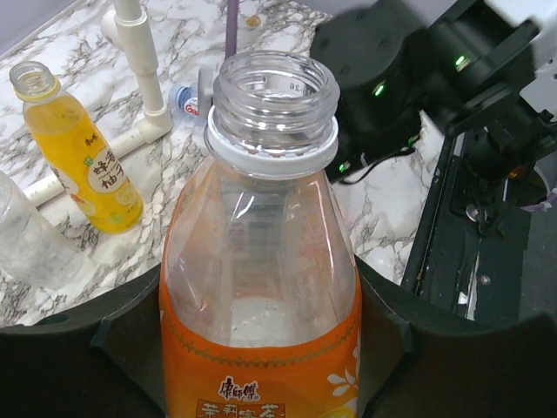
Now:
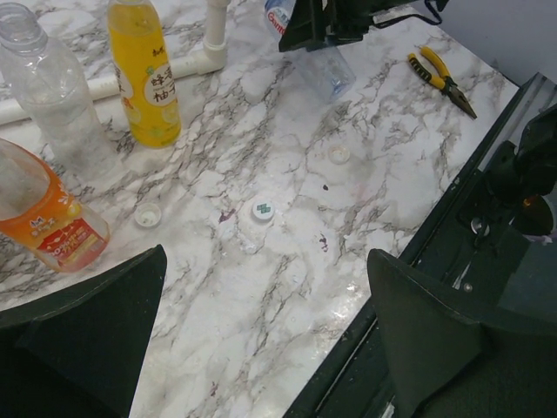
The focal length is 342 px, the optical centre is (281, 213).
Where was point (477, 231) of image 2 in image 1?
[475, 218]
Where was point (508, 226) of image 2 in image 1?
[504, 203]
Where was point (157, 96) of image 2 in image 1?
[104, 183]
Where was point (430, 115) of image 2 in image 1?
hidden
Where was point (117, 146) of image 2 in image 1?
[81, 243]
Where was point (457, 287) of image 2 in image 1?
[474, 284]
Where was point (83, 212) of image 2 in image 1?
hidden
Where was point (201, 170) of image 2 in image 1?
hidden
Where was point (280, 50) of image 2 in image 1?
hidden
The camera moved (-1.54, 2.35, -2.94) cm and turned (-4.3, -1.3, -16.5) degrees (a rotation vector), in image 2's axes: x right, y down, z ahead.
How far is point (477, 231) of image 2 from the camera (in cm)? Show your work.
In image 1: (475, 218)
Lens distortion: small
Without the rotation = (475, 218) rotated by (4.3, 1.3, 16.5) degrees = (479, 249)
Parallax in y = 249 - 231 = 18 px
Pixels from centre = 249 - 213 = 36 px
Depth = (focal length · move down - pixels from centre · move ahead) / parallax = (342 · 2.35 - 36 · (-2.94)) / 18 = (803.7 - (-105.84)) / 18 = 909.54 / 18 = 50.5 cm
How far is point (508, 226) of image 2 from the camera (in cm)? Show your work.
In image 1: (504, 203)
Lens distortion: small
Without the rotation = (504, 203) rotated by (4.3, 1.3, 16.5) degrees = (512, 243)
Parallax in y = 243 - 226 = 17 px
Pixels from centre = 243 - 213 = 30 px
Depth = (focal length · move down - pixels from centre · move ahead) / parallax = (342 · 2.35 - 30 · (-2.94)) / 17 = (803.7 - (-88.2)) / 17 = 891.9 / 17 = 52.5 cm
